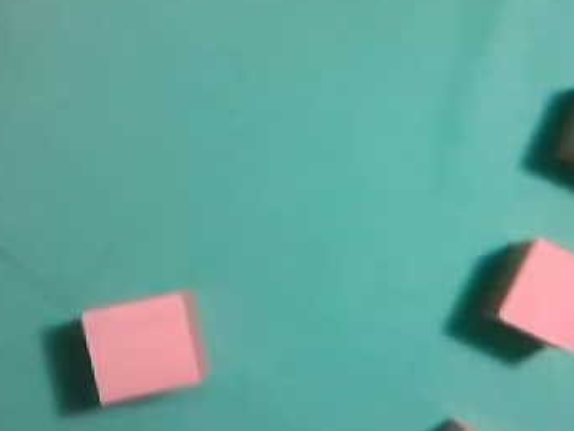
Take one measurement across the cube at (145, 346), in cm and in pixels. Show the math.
Real size ~ 3.0 cm
Edges: (135, 300), (156, 391)
Size in pixels = sqrt((156 - 135)**2 + (391 - 300)**2) = 93 px
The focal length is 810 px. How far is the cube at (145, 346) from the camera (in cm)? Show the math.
Distance from the camera = focal length * real size / size in pixels = 810 * 3.0 / 93 = 26.1 cm
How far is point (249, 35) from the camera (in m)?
0.298
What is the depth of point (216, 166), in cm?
29.6
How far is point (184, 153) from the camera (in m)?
0.294
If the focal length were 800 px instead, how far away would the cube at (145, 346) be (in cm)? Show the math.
Distance from the camera = focal length * real size / size in pixels = 800 * 3.0 / 93 = 25.8 cm
